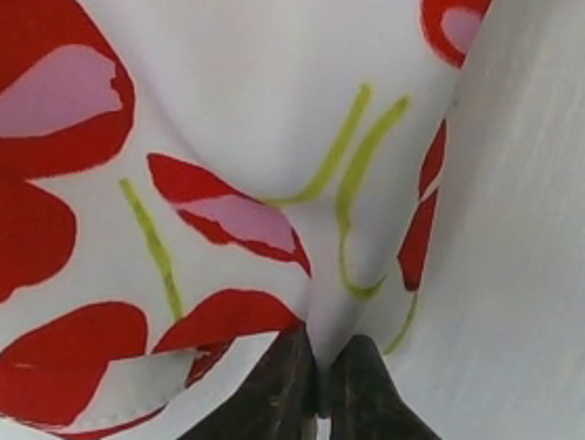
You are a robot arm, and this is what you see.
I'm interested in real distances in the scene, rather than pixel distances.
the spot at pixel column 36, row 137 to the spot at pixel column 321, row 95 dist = 4.4 cm.
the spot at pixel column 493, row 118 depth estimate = 14.7 cm.
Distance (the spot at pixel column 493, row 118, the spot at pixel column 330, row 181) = 4.2 cm.
